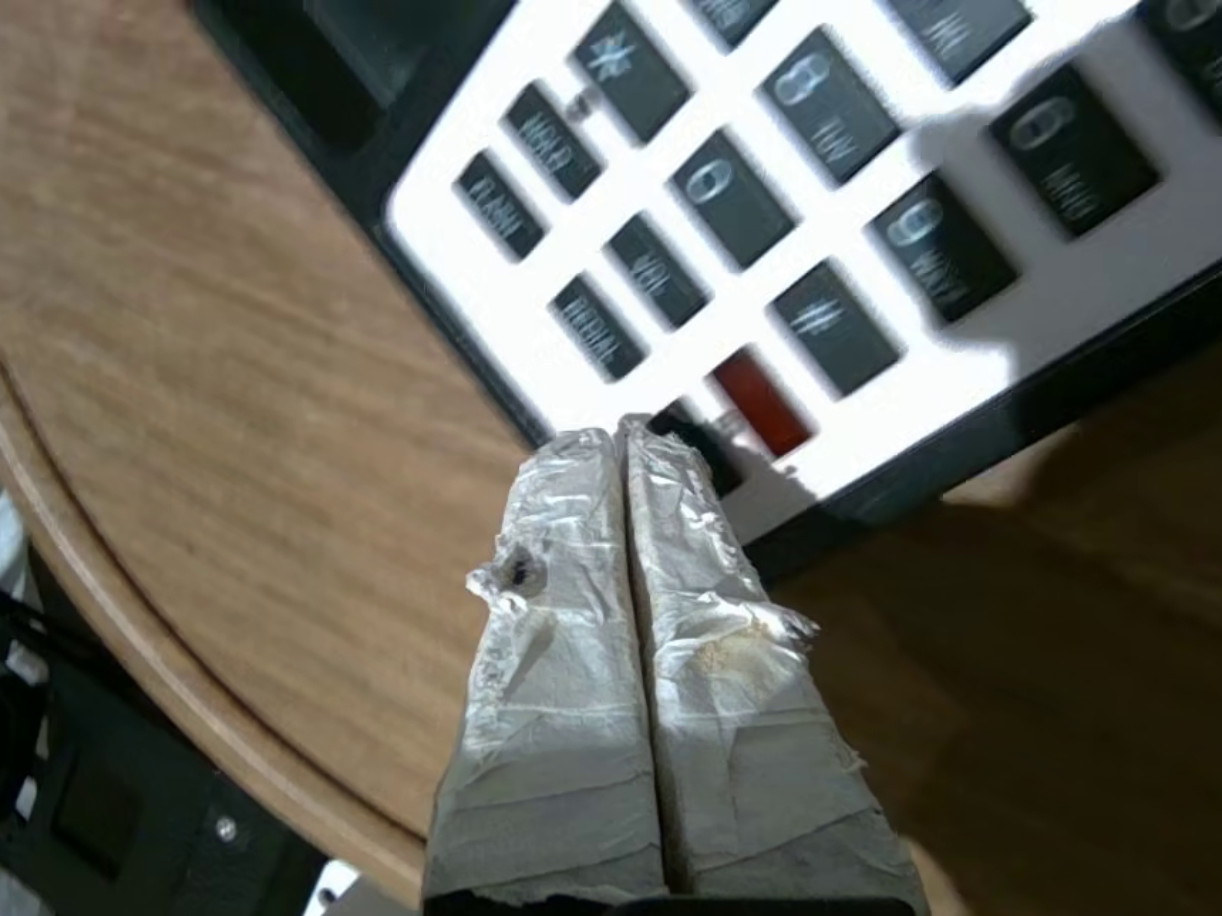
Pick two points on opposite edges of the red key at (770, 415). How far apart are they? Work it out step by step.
Real size ~ 1.3 cm
Endpoints: (728, 360), (794, 447)
Size in the image = sqrt((794 - 728)**2 + (447 - 360)**2) = 109 px
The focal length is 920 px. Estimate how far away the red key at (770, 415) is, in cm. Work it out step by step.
Depth = focal length * real size / size in the image = 920 * 1.3 / 109 = 11.0 cm
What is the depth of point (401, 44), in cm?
12.6
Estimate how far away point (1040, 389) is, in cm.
9.4
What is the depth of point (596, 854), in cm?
7.2
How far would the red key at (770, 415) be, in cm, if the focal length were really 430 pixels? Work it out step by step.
Depth = focal length * real size / size in the image = 430 * 1.3 / 109 = 5.1 cm
